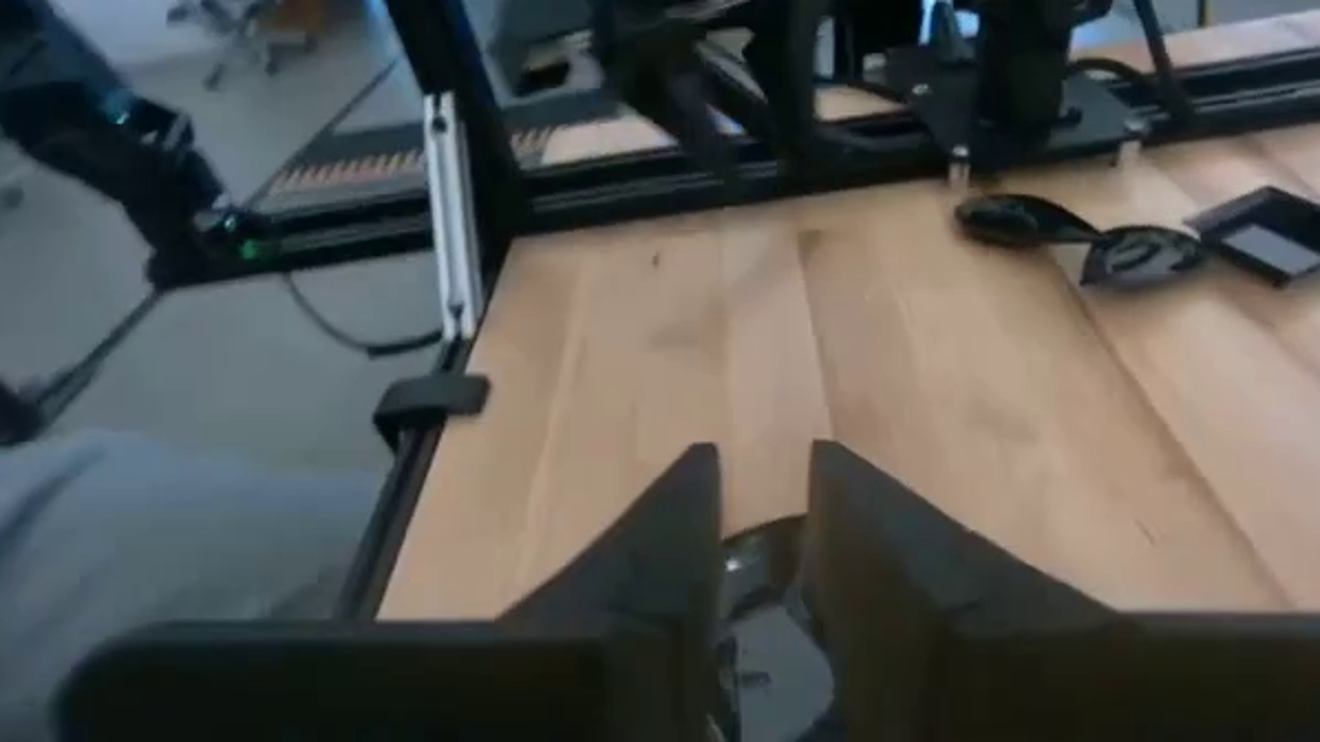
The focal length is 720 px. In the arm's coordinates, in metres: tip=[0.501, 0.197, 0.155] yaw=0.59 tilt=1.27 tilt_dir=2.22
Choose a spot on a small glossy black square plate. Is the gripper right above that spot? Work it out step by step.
Small glossy black square plate: at (1272, 232)
Going straight down, the gripper lands: below the image
Error right in the image ~ 0.263 m
Error up in the image ~ 0.254 m
Image right, in the arm's axes = (cos(yaw), sin(yaw)) = (cos(0.59), sin(0.59)) = (0.831, 0.556)
Image up, in the arm's axes = (-sin(yaw), cos(yaw)) = (-0.556, 0.831)
Move = error right * image right + error up * image up = 0.263 * (0.831, 0.556) + 0.254 * (-0.556, 0.831) = (0.077, 0.357) m
New position = tip + move = (0.501, 0.197) + (0.077, 0.357) = (0.578, 0.554) m
Distance to move = sqrt(0.077**2 + 0.357**2) = 0.365 m
Lined up (within 0.02 m)? 0.365 >= 0.02, so no
